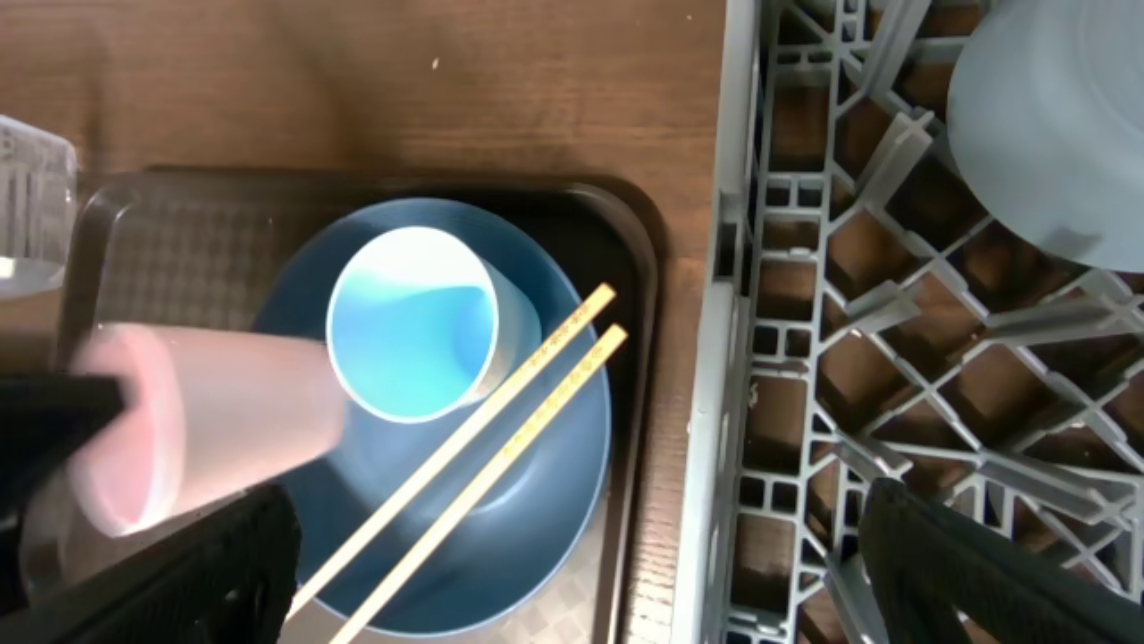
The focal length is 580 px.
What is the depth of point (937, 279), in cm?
24.9
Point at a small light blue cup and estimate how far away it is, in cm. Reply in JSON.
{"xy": [431, 321], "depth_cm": 28.8}
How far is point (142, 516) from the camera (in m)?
0.212
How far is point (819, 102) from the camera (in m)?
0.271
